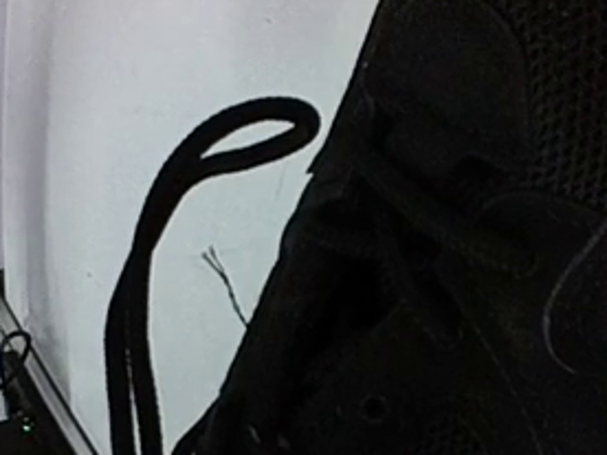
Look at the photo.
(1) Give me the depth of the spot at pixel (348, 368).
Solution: Approx. 10.9 cm
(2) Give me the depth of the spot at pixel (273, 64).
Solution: Approx. 26.5 cm
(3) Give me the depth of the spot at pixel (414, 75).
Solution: Approx. 10.6 cm
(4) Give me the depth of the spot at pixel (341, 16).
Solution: Approx. 23.2 cm
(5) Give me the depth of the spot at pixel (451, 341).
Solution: Approx. 10.2 cm
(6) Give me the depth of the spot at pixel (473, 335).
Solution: Approx. 10.1 cm
